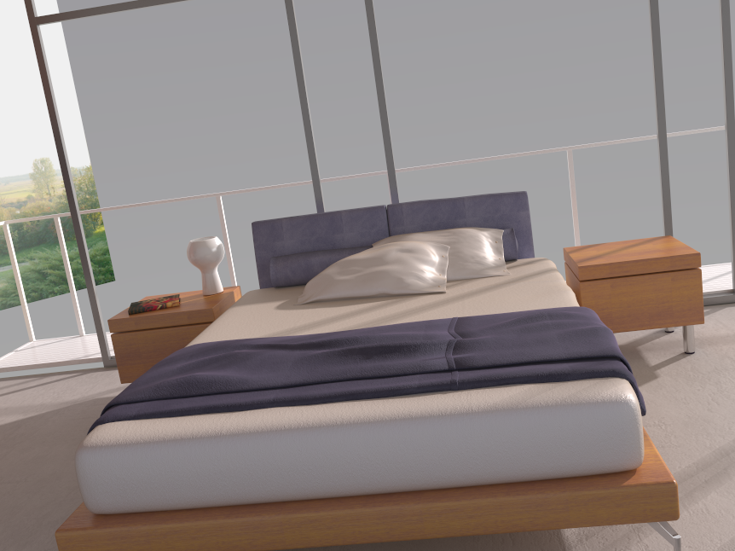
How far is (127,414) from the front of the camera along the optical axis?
2.68 meters

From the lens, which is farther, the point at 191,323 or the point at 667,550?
the point at 191,323

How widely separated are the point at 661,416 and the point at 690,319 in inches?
32.6

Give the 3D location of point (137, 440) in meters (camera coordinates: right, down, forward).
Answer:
(-0.74, 0.53, 2.47)

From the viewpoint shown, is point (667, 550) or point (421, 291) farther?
point (421, 291)

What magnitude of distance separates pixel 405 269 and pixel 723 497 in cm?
186

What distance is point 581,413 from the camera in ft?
7.40

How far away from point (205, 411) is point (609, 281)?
2334 millimetres

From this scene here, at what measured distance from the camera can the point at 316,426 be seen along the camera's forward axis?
2.37 m

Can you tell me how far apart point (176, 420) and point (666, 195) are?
11.4 ft

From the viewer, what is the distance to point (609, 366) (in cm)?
245

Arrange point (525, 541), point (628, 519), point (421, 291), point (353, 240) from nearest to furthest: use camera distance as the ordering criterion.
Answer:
point (628, 519)
point (525, 541)
point (421, 291)
point (353, 240)

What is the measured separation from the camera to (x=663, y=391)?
363cm

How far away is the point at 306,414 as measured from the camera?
246 centimetres

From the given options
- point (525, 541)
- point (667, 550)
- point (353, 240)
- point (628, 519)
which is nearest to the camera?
point (628, 519)

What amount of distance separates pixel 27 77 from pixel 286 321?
21.3m

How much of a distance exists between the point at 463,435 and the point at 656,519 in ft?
2.04

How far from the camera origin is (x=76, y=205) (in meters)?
5.23

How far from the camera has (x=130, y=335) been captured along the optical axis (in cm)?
434

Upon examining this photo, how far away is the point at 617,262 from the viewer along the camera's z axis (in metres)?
3.95

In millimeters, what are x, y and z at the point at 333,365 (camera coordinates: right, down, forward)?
(-125, 334, 2812)

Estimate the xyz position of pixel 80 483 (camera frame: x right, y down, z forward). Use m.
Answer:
(-0.94, 0.68, 2.50)

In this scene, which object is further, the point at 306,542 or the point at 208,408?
the point at 208,408
